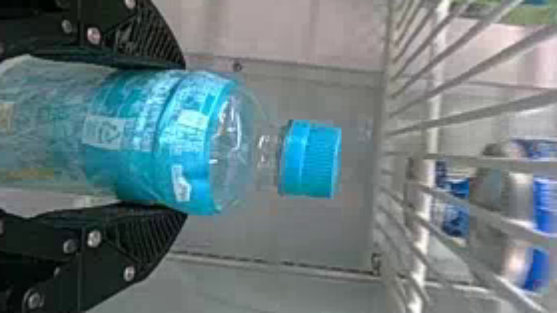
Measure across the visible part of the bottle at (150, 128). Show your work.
Actual size ~ 5.3 cm
Edge pixels: (144, 202), (156, 71)
Apparent size = sqrt((156 - 144)**2 + (202 - 71)**2) = 132 px
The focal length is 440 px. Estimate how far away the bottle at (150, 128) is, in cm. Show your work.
Depth = focal length * actual size / apparent size = 440 * 5.3 / 132 = 17.7 cm
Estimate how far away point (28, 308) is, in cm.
10.6
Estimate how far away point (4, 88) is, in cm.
16.8
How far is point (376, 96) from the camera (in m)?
0.422
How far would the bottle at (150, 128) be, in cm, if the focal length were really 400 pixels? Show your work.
Depth = focal length * actual size / apparent size = 400 * 5.3 / 132 = 16.1 cm
